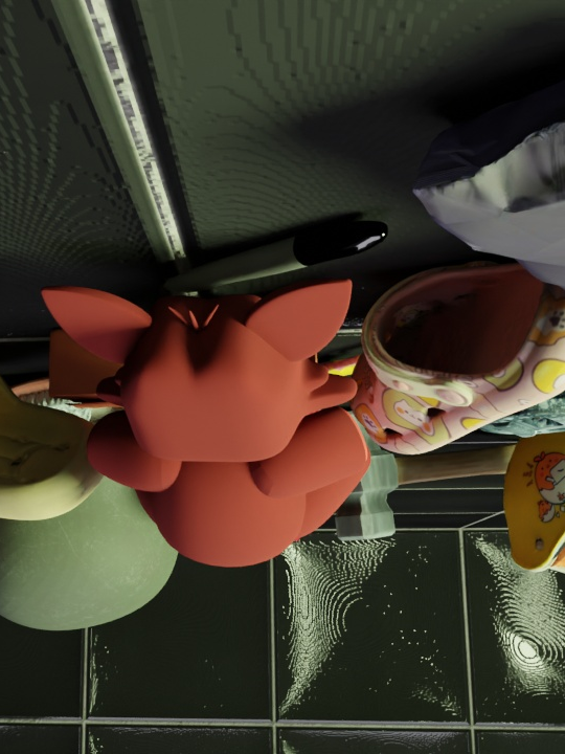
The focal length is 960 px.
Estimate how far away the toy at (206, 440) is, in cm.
53.3
